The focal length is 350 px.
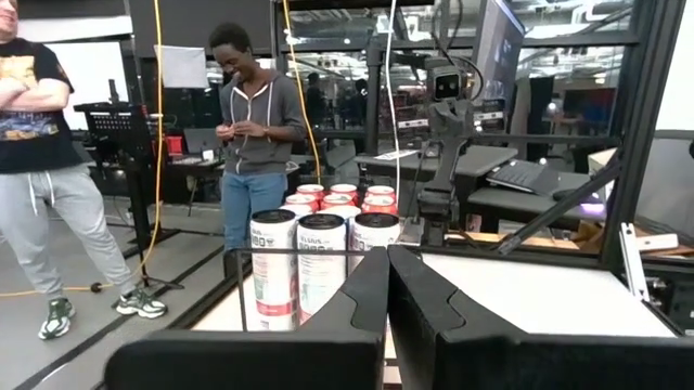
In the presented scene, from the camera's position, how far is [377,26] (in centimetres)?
343.4

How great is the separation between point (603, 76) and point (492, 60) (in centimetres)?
301.0

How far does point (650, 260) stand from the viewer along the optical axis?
2.425 ft

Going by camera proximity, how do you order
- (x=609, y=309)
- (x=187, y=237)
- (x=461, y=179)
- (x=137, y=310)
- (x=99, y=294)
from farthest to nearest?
(x=187, y=237), (x=99, y=294), (x=137, y=310), (x=461, y=179), (x=609, y=309)

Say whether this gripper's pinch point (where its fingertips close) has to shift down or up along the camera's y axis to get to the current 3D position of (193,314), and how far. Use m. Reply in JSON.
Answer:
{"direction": "down", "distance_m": 0.164}

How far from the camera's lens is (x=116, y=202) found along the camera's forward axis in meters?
3.788

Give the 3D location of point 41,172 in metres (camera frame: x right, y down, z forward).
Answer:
(-1.463, -0.123, 1.649)

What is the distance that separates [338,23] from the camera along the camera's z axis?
344.2 centimetres

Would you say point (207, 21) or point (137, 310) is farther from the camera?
point (207, 21)

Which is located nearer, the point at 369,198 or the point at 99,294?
the point at 369,198

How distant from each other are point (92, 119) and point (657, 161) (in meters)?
3.011

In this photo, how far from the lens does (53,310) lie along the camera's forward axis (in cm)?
193.5

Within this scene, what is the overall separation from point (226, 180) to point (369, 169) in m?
1.119

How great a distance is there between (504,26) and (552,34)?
260.3cm

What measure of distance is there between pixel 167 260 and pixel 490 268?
105.93 inches

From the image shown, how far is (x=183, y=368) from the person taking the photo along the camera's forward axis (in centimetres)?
3.6

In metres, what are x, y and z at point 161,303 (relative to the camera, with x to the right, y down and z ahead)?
(-1.123, 0.627, 2.074)

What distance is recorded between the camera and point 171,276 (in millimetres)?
2511

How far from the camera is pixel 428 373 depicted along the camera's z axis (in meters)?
0.063

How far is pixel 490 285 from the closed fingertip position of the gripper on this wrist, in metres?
0.625

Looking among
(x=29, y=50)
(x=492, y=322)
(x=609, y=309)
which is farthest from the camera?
(x=29, y=50)

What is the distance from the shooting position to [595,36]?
119.94 inches

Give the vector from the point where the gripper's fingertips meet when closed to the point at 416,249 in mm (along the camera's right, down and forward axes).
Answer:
(145, 99, 701)

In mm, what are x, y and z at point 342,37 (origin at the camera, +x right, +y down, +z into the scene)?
(-76, -1605, 3477)

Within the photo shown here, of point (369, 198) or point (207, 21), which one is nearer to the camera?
point (369, 198)

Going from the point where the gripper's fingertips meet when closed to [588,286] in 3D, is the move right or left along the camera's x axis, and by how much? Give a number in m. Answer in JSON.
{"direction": "right", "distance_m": 0.442}

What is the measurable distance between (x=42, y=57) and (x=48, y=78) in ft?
0.300
